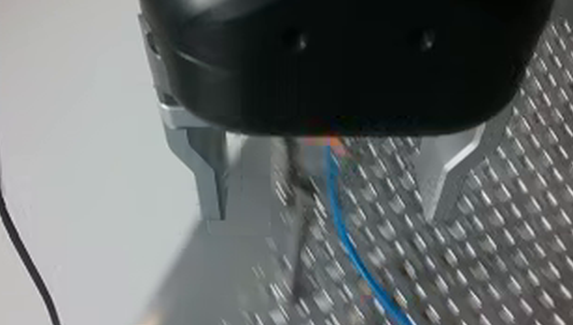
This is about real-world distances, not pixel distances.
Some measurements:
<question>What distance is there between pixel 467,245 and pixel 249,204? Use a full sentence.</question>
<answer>Pixel 249,204 lies at a distance from pixel 467,245 of about 14.1 cm.</answer>
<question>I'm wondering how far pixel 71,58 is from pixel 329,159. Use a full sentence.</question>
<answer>A straight line from pixel 329,159 to pixel 71,58 would be 20.3 cm long.</answer>
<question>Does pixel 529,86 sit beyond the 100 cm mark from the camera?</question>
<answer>No</answer>
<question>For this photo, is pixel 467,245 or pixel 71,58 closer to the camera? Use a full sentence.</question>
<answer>Depth-wise, of pixel 467,245 and pixel 71,58, the nearer is pixel 467,245.</answer>
